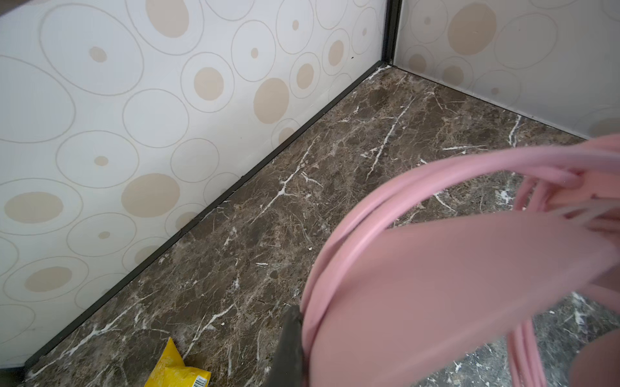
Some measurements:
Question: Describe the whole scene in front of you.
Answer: I'm looking down at a dark brown marbled surface with white veins, bordered by pale panels patterned with circles and ovals. A large pink part with curved pink bands fills much of the right side, and part of a yellow packet shows at the bottom edge.

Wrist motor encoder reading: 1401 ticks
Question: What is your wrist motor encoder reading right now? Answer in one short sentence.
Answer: My wrist motor encoder reads 1401 ticks.

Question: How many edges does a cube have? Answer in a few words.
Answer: Twelve edges

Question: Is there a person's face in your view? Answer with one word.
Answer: No

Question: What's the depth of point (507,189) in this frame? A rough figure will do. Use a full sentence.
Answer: The estimated depth of point (507,189) from the camera is 42 cm.

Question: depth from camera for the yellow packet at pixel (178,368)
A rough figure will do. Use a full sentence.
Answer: The distance from the camera to the yellow packet at pixel (178,368) is 34 cm.

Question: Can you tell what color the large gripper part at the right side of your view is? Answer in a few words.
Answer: It's pink.

